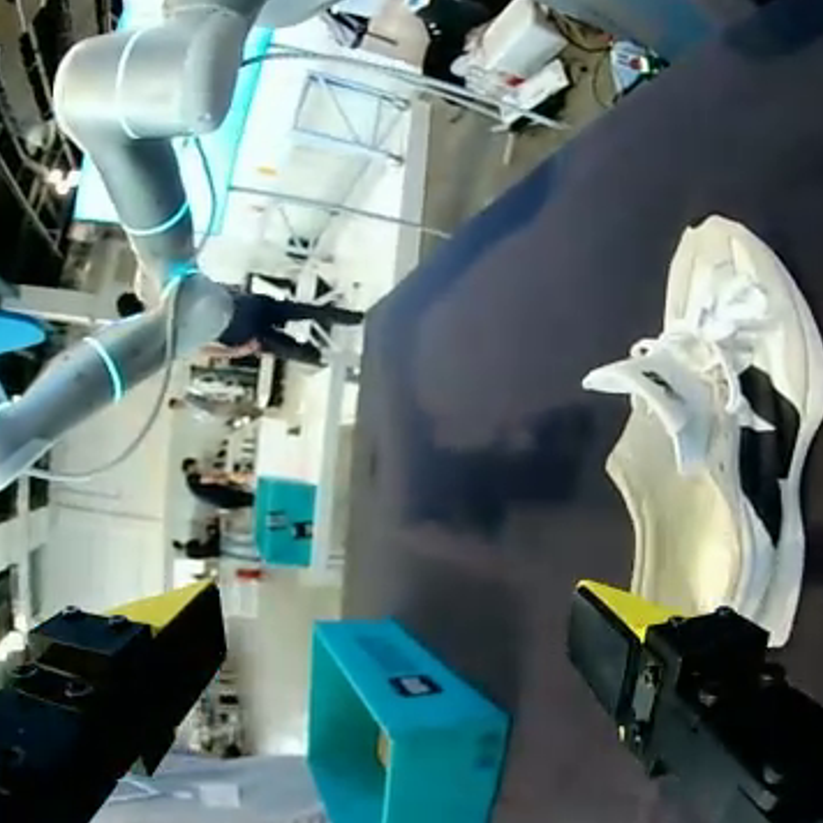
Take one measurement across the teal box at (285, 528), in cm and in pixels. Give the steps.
Physical span ≈ 29.5 cm
Edges: (285, 479), (285, 565)
Span in pixels = 565 - 479 = 86 px
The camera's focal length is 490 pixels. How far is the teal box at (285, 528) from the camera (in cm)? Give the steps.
Distance = focal length × physical span / span in pixels = 490 × 29.5 / 86 = 168.1 cm
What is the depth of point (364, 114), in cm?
303.7
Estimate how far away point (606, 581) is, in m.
0.37
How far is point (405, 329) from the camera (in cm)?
90.3
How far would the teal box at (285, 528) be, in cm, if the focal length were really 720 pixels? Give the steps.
Distance = focal length × physical span / span in pixels = 720 × 29.5 / 86 = 247.0 cm
